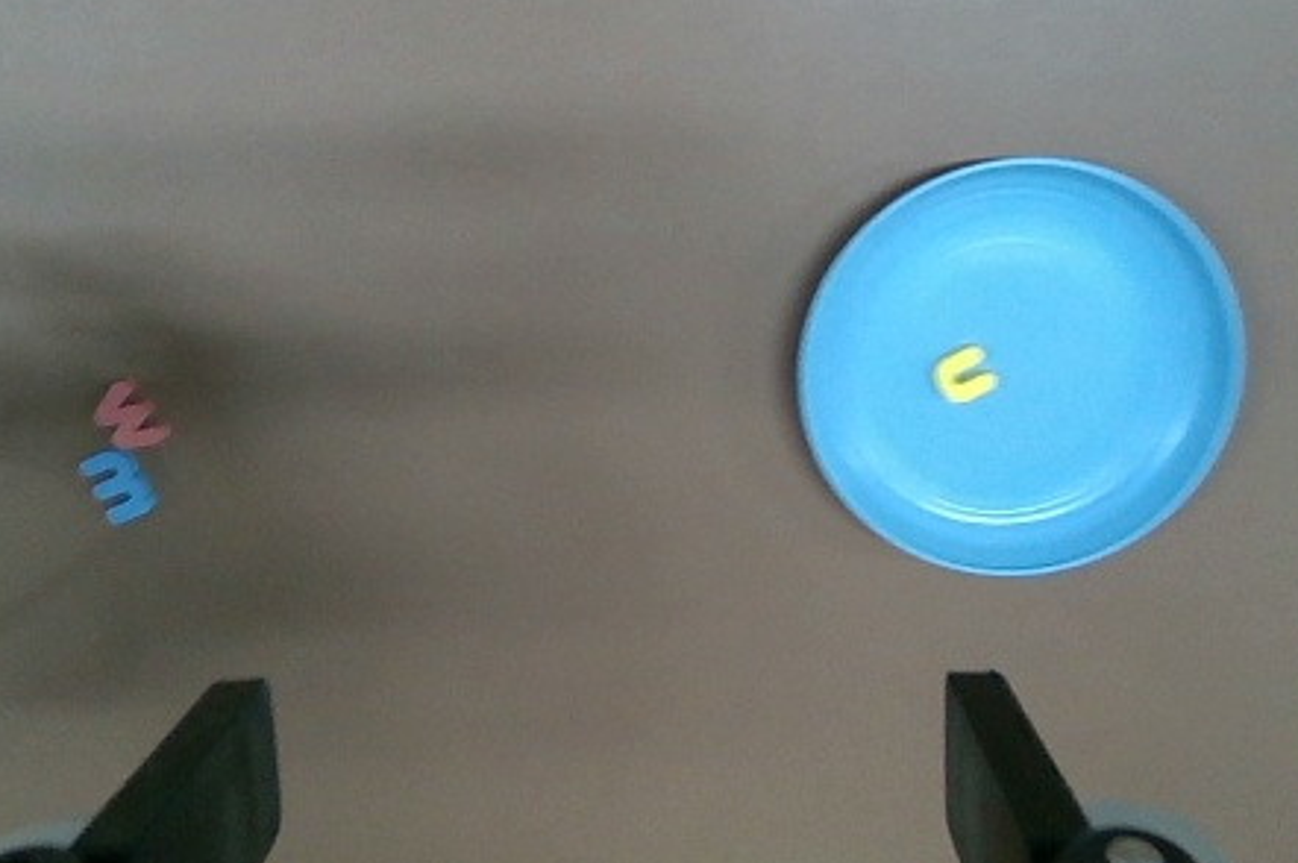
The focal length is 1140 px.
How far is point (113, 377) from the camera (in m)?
0.555
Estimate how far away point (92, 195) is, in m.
0.535
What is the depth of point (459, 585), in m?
0.575
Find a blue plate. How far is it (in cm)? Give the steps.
Pixel: (1023, 353)
Opposite edges: (800, 366), (1243, 366)
Span in the image = 1243 - 800 = 443 px
True span ~ 19.9 cm
Distance = focal length * true span / span in the image = 1140 * 19.9 / 443 = 51.2 cm
